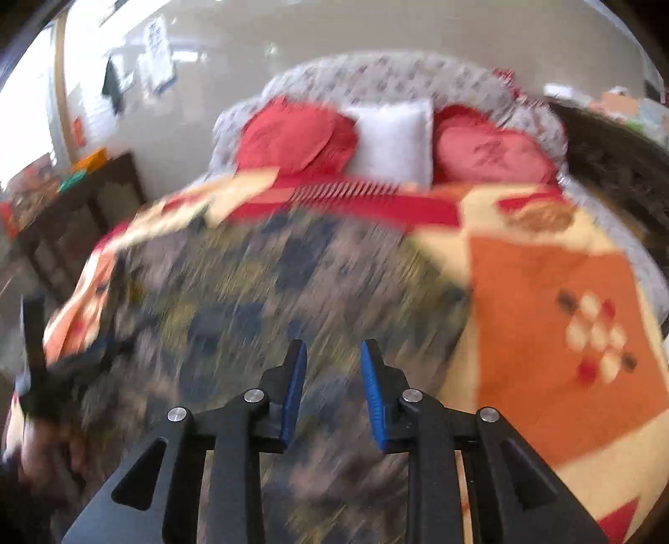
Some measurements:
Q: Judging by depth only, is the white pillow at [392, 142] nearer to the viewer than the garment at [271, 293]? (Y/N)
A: N
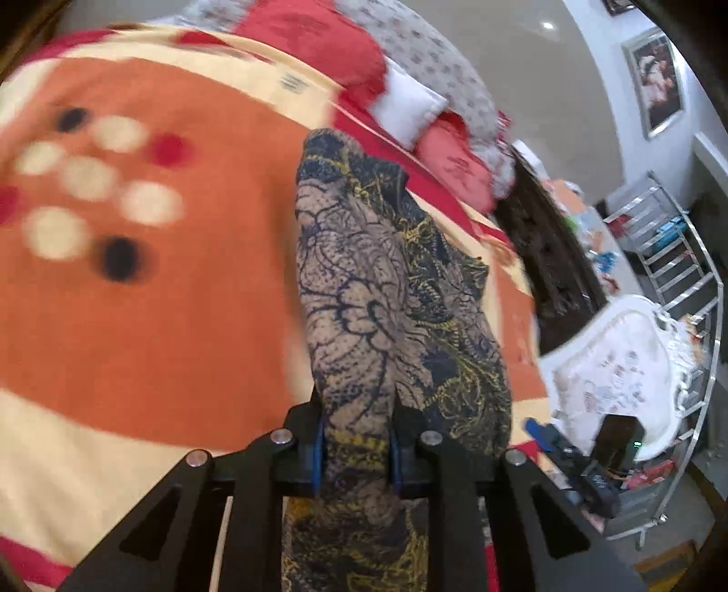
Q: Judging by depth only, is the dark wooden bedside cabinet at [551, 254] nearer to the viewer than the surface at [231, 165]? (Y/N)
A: N
